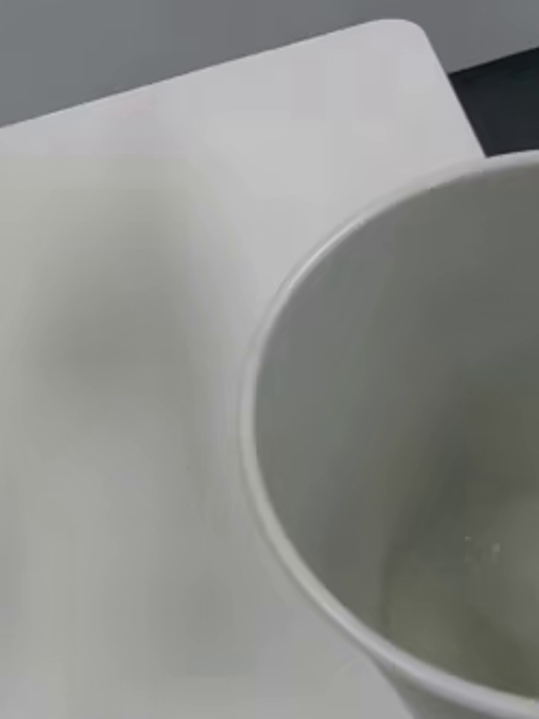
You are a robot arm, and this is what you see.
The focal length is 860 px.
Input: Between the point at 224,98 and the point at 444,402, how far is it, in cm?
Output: They're about 46.4 cm apart.
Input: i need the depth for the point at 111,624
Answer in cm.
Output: Approximately 49.2 cm.
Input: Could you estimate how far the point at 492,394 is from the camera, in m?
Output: 0.411 m or so.
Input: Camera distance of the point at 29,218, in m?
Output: Estimated at 0.733 m.
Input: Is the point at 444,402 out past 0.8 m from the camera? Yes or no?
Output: No.
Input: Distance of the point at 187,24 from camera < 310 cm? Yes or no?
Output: Yes.
